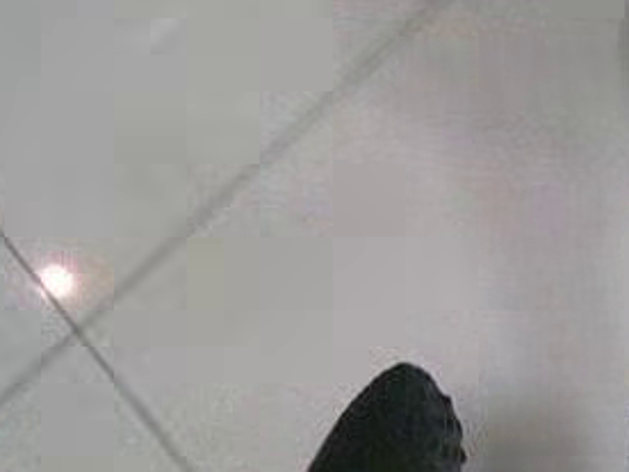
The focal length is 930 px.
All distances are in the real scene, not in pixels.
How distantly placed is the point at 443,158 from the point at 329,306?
0.124 m

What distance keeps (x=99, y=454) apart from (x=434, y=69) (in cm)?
33.8

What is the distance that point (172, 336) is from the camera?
636 mm

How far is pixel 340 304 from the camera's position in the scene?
0.615 meters

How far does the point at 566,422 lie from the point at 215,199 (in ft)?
0.915

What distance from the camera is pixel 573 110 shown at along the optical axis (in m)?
0.607

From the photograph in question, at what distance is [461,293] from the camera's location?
23.47 inches

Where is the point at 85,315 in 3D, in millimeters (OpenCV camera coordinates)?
(-151, 55, 654)

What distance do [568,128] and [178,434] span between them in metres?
0.325

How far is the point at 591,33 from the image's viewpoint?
0.617m

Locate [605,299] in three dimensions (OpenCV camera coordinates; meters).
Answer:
(0.184, 0.040, 0.570)

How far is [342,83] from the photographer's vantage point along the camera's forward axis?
25.66 inches

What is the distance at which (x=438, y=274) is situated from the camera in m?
0.603

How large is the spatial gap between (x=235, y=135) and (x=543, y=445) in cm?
29.5

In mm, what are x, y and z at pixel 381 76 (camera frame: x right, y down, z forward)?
(47, -107, 646)

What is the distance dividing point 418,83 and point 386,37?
40mm

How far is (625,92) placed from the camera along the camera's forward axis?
23.63 inches

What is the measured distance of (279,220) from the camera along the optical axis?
640 mm
